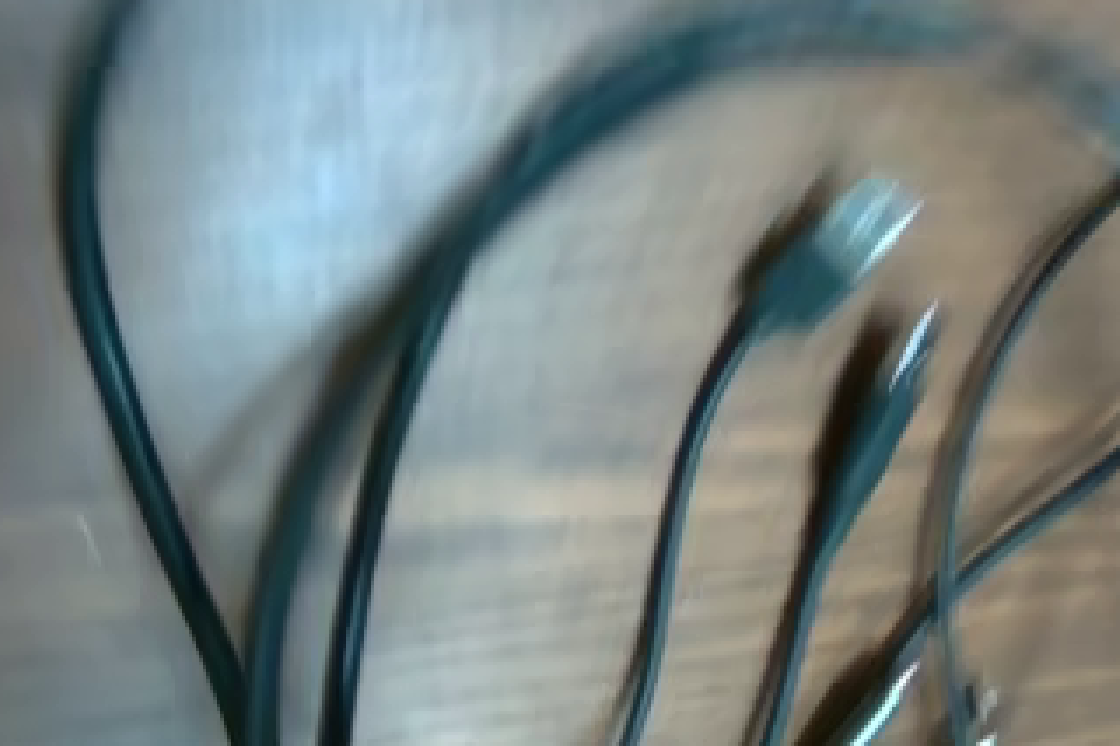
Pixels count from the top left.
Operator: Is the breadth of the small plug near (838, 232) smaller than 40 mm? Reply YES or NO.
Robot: YES
